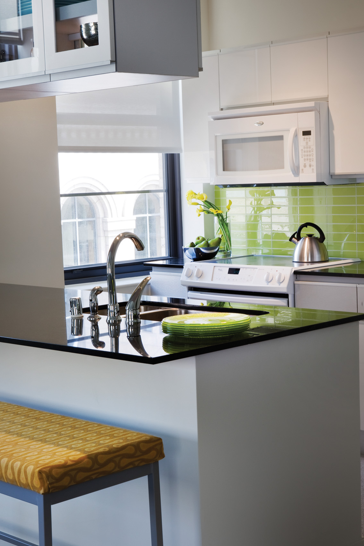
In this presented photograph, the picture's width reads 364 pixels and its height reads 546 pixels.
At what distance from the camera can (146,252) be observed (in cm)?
542

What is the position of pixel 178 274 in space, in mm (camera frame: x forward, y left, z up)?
(4844, 27, -8)

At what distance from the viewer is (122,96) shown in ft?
16.0

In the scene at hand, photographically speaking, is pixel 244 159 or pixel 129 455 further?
pixel 244 159

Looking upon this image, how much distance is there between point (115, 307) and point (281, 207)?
270 centimetres

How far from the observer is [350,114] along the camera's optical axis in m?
4.08

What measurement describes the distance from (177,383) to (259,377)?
0.29m

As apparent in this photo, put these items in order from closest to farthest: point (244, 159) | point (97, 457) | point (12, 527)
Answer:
point (97, 457), point (12, 527), point (244, 159)

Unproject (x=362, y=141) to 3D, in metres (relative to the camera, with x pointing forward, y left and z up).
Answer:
(4.05, -1.04, 0.76)

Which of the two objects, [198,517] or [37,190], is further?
[37,190]

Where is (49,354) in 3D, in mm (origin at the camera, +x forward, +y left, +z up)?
(2513, 476, -295)

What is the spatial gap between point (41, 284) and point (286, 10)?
7.83 ft

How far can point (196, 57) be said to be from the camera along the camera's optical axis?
2.37 m

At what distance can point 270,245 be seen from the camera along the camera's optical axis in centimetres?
501

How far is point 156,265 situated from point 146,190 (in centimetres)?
66

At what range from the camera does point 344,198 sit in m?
4.56

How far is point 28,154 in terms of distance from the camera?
12.4ft

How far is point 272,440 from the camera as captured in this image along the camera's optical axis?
229 cm

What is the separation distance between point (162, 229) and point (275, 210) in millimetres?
976

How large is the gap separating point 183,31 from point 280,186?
105 inches

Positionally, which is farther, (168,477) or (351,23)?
(351,23)

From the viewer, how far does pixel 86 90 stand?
2.67 m

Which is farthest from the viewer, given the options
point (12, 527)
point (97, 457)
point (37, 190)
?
point (37, 190)
